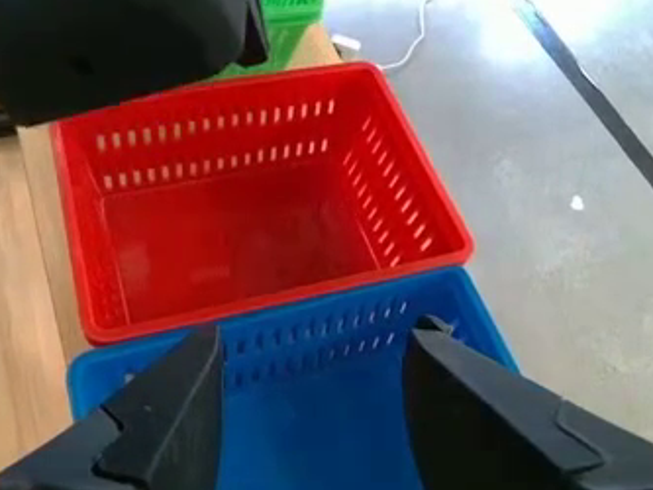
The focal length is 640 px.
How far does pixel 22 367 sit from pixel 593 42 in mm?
2237

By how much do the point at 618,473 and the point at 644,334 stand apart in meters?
1.72

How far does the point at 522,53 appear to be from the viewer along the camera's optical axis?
2.11 metres

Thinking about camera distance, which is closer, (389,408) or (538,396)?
(538,396)

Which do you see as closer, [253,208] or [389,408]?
[389,408]

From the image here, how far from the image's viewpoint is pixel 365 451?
0.905 feet

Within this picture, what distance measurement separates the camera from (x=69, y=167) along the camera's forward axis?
0.882 feet

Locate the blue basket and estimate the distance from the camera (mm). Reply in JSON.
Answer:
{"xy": [302, 473], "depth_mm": 267}

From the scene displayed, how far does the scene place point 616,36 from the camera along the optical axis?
224.7 cm

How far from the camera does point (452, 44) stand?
207.0 cm

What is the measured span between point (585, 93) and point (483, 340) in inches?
79.72

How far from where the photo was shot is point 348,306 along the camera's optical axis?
0.25 meters

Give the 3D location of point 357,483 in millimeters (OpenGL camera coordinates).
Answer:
(12, -99, -268)

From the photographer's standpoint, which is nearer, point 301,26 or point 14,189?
point 301,26

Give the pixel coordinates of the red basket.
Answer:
(246, 222)

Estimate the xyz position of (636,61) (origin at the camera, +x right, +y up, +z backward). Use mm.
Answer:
(1011, 604, -2193)

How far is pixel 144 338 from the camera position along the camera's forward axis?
222mm

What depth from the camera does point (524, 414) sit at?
75 millimetres
